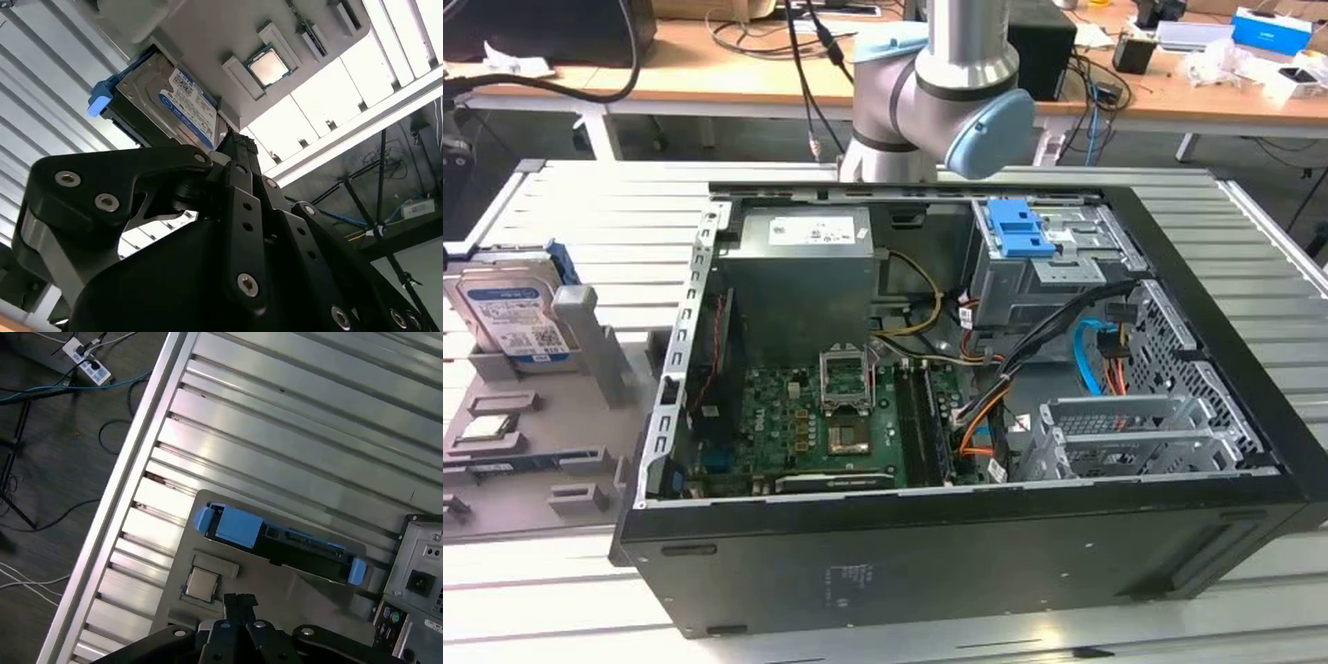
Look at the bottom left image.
In this picture, how far from the camera is the grey fixture located at column 305, row 587 in cm? Answer: 32.8 centimetres
Range to the slatted aluminium table located at column 291, row 415 in cm? Answer: 34.5 centimetres
camera to the spot at pixel column 383, row 359 distance pls
In cm, please. Answer: 34.8 centimetres
Which is closest to the camera between the spot at pixel column 90, row 486 and the spot at pixel column 200, row 371? Answer: The spot at pixel column 200, row 371
Please identify which of the spot at pixel column 285, row 441 and the spot at pixel column 54, row 370 is nearest the camera. Answer: The spot at pixel column 285, row 441
